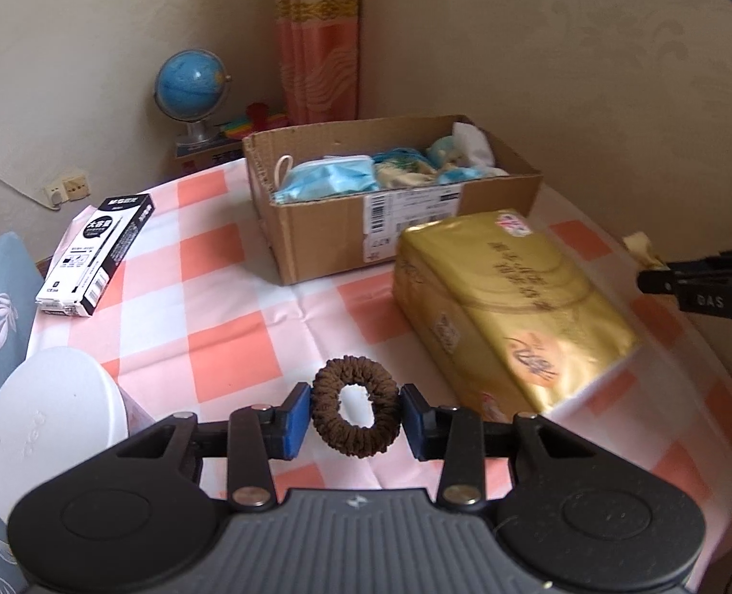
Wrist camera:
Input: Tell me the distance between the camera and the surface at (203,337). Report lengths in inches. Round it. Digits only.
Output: 9
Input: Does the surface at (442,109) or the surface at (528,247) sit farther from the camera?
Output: surface at (442,109)
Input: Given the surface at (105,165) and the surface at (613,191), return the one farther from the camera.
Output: surface at (105,165)
